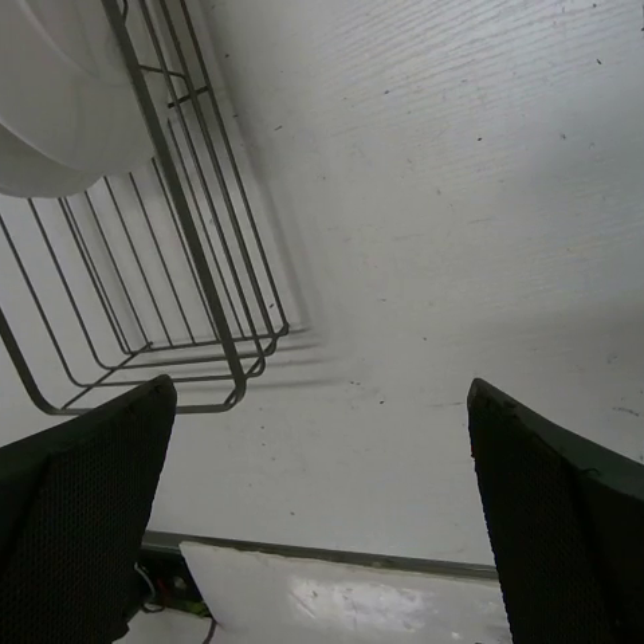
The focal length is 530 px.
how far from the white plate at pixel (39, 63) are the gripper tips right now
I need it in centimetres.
26.3 cm
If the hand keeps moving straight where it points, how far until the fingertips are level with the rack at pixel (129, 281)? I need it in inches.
11.2 in
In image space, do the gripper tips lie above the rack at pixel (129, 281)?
No
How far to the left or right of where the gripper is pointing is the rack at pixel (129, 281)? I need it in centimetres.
Left 20.8 cm
